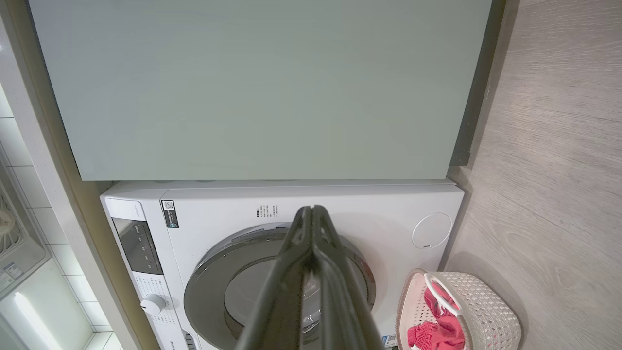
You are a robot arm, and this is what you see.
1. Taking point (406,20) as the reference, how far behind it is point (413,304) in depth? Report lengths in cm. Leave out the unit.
24.1
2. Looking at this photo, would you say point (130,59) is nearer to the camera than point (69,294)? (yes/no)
yes
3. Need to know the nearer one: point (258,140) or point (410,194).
point (258,140)
